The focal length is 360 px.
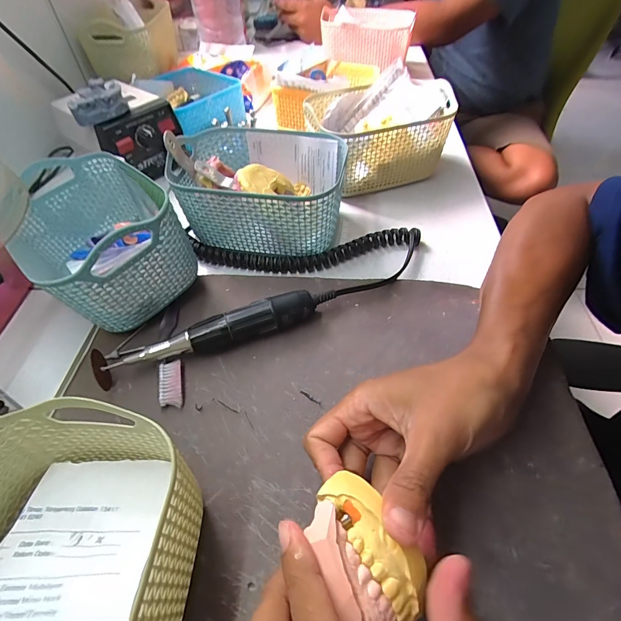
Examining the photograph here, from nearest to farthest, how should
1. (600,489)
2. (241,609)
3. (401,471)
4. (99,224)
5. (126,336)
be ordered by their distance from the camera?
1. (401,471)
2. (241,609)
3. (600,489)
4. (126,336)
5. (99,224)

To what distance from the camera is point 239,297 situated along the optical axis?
1.123 ft

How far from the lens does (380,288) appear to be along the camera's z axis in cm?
33.4

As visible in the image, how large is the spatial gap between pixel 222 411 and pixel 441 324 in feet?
0.652

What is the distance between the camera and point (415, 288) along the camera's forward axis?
33.7 cm

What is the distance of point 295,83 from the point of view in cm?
48.6

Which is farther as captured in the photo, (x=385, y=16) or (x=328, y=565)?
(x=385, y=16)

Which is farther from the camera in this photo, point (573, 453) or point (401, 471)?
point (573, 453)

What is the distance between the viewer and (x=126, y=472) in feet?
0.704

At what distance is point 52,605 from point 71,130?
19.59 inches

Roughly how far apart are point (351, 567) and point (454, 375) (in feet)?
0.362

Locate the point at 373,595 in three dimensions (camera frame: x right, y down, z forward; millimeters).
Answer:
(26, 119, 148)

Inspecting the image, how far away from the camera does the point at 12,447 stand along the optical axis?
0.197 m

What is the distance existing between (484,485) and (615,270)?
0.210 metres

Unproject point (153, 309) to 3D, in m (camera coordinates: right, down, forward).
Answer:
(-0.136, -0.001, 0.308)

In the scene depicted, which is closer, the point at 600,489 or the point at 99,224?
the point at 600,489

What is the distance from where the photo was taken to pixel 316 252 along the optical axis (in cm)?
36.0

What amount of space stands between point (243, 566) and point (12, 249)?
281 millimetres

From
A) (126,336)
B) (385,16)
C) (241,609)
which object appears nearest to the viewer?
(241,609)

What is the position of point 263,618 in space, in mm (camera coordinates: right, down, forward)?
(-18, 119, 138)

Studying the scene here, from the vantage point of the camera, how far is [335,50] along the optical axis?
69.4 cm

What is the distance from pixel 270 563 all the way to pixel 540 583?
0.154m

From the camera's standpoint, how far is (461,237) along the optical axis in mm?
463
